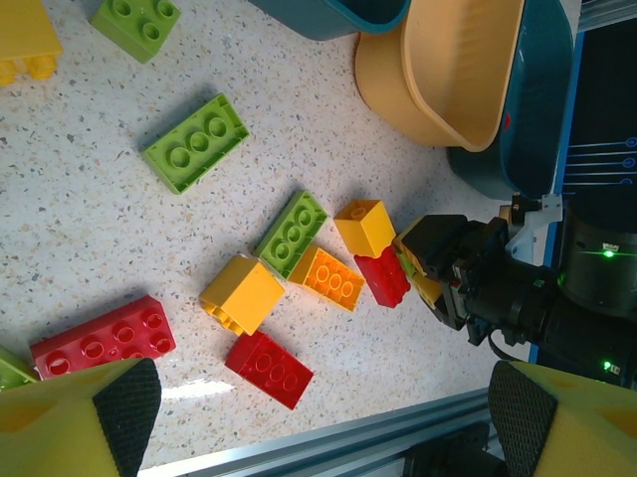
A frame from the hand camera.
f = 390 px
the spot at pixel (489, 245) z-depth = 11.9 inches
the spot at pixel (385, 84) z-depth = 12.0 inches
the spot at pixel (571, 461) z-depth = 2.6 inches
